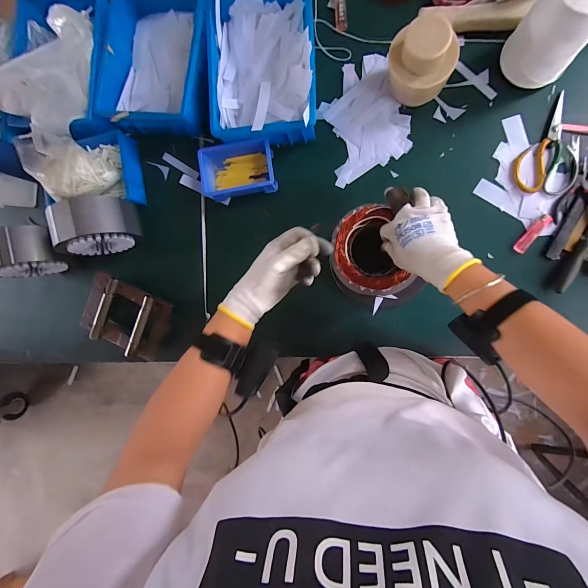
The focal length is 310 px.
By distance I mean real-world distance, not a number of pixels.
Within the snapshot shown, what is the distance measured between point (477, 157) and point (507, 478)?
57.5 centimetres

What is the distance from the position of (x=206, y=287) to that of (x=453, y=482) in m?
0.581

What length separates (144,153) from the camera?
70.0 cm

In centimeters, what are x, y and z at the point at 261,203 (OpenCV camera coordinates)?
(-6.8, -19.7, 67.2)

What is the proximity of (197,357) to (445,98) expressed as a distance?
0.646 metres

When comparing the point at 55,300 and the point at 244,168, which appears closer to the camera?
the point at 244,168

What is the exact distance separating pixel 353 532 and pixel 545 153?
0.684 metres

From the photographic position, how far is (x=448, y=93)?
579 millimetres

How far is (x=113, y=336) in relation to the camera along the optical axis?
69.9 cm

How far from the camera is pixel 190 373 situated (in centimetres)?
37.3

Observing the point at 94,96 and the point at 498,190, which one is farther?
the point at 94,96

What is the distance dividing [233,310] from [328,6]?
68.1 centimetres

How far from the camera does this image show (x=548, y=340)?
11.63 inches

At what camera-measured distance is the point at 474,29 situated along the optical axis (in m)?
0.565

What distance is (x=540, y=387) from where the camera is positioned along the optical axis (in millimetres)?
293

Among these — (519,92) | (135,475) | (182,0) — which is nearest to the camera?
(135,475)

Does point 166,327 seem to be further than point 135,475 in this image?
Yes

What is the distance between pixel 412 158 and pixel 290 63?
0.958ft

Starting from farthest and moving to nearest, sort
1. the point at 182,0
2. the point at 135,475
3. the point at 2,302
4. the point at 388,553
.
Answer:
the point at 2,302 → the point at 182,0 → the point at 135,475 → the point at 388,553

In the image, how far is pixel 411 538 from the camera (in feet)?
0.557

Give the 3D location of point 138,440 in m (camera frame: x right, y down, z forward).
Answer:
(-0.164, 0.155, 0.340)

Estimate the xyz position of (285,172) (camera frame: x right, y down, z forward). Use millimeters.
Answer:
(-15, -258, 650)

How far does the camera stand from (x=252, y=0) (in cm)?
59.2
